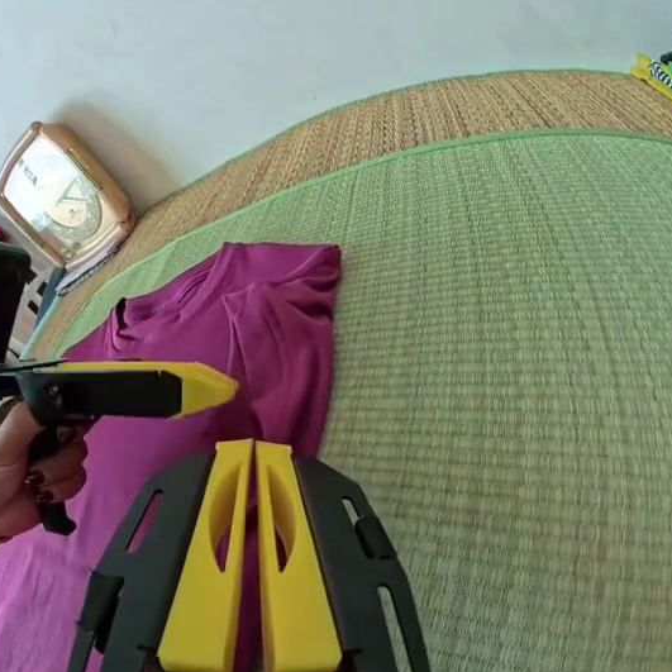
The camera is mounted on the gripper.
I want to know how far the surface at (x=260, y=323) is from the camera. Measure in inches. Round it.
Around 10 in
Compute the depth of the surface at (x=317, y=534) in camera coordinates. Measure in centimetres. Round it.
Around 8 cm
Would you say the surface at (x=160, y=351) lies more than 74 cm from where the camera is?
Nope
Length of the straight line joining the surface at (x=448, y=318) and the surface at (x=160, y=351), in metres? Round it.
Around 0.28 m
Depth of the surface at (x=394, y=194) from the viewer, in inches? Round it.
Around 14 in
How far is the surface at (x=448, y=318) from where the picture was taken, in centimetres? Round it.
Around 23 cm
